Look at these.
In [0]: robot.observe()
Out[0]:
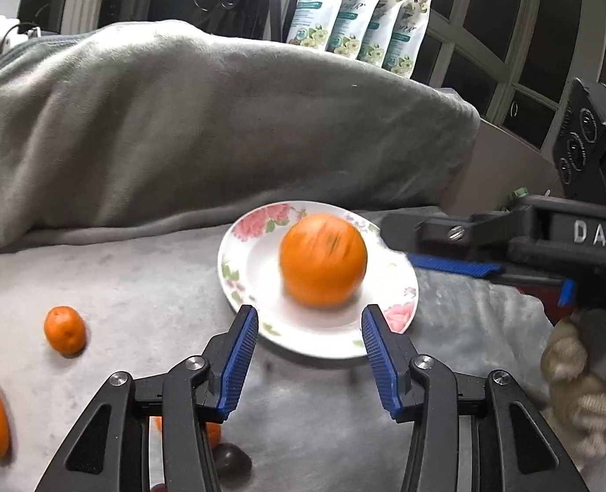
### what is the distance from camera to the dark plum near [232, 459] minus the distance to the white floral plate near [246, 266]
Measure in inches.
-4.5 in

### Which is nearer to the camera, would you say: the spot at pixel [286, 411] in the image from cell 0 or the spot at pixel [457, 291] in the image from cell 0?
the spot at pixel [286, 411] in the image from cell 0

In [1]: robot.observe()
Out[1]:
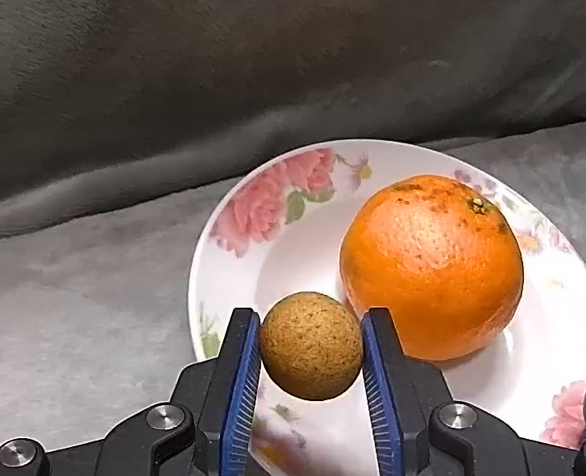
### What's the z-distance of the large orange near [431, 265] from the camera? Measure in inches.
6.2 in

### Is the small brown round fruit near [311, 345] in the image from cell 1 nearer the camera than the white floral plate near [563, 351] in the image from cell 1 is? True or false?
true

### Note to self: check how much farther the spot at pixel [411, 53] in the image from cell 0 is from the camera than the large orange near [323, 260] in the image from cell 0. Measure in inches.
7.6 in

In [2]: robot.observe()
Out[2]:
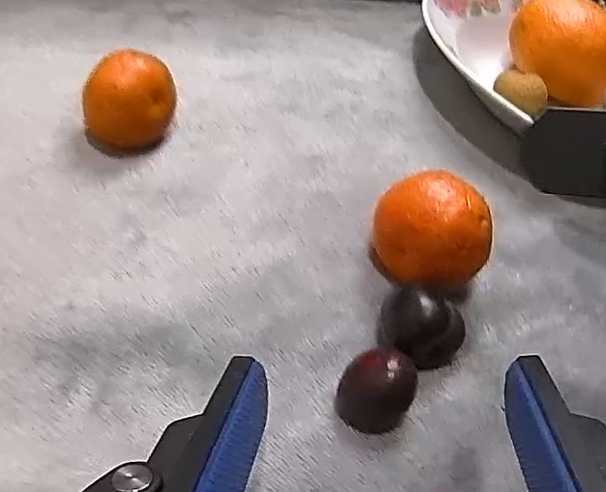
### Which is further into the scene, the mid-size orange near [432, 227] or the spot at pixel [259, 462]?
the mid-size orange near [432, 227]

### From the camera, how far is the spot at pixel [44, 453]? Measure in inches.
5.2 in

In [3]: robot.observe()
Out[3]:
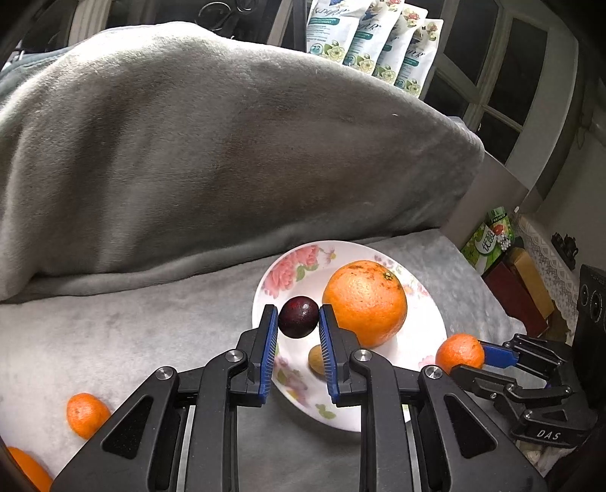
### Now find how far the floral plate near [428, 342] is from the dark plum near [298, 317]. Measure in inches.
5.8 in

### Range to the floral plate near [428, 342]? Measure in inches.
7.1 in

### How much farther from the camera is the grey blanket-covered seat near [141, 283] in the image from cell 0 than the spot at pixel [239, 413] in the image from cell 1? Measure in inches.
4.6 in

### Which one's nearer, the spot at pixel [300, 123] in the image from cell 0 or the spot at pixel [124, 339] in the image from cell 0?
the spot at pixel [124, 339] in the image from cell 0

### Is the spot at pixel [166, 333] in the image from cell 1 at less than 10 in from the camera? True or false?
true

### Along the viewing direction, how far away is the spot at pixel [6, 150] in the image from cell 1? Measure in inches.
7.0 in

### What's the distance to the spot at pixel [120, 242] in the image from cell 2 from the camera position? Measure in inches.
7.1 in

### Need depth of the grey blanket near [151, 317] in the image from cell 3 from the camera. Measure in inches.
6.3 in

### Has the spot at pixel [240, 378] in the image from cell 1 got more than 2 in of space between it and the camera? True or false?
true

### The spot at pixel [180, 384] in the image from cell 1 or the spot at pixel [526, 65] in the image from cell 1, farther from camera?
the spot at pixel [526, 65] in the image from cell 1

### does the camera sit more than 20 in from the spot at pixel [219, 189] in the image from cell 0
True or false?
false

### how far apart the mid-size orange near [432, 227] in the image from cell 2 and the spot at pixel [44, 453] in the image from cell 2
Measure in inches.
5.1 in

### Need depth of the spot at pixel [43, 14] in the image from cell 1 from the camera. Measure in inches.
5.4 in

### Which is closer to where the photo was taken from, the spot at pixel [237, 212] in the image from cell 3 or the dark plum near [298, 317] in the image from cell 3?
the dark plum near [298, 317] in the image from cell 3

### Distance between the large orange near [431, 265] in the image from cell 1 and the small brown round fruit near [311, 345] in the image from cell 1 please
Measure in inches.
2.6 in

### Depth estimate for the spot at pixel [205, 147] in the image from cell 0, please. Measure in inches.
8.9 in

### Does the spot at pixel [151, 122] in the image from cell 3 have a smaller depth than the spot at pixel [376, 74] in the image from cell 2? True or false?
true

